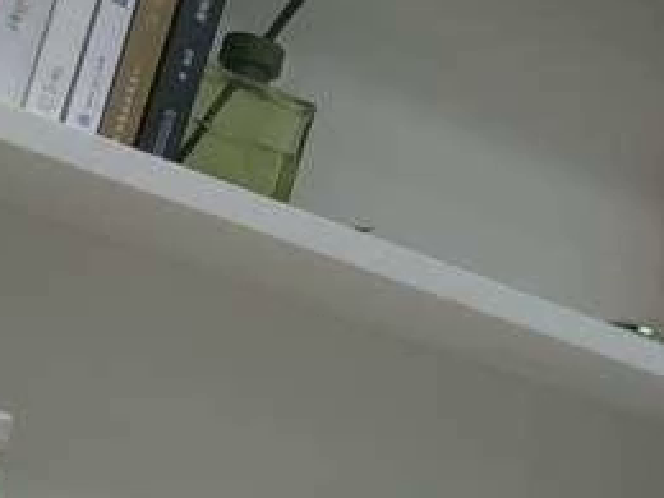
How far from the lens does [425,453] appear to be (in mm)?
824

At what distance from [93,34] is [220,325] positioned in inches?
11.13

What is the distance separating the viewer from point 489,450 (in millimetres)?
851

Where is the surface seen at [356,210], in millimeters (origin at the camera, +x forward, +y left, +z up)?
(805, -16, 29)

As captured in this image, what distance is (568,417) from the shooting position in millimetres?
884

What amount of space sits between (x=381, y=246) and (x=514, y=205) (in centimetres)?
35.4

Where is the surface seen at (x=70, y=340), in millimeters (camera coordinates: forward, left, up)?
(700, 187, -65)

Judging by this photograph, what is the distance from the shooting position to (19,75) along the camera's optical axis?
1.687 ft

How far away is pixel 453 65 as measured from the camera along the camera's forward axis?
0.84 m

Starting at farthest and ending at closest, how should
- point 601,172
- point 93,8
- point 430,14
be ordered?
point 601,172 → point 430,14 → point 93,8

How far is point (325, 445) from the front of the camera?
78.6 cm

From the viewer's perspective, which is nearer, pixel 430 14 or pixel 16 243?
pixel 16 243

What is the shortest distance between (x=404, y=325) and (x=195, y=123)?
0.684 feet

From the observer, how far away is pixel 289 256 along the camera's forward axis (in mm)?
557

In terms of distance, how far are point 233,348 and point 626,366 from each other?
0.28 meters

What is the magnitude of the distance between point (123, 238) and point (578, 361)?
30.4 centimetres

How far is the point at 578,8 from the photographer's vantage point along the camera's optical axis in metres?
0.90

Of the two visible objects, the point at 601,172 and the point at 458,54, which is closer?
the point at 458,54

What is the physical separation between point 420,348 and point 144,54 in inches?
14.78

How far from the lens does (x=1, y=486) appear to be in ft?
2.21

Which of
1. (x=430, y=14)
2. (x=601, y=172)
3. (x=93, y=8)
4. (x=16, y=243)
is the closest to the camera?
(x=93, y=8)

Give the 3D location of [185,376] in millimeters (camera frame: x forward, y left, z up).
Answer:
(736, 109, -95)

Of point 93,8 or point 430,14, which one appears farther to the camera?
point 430,14
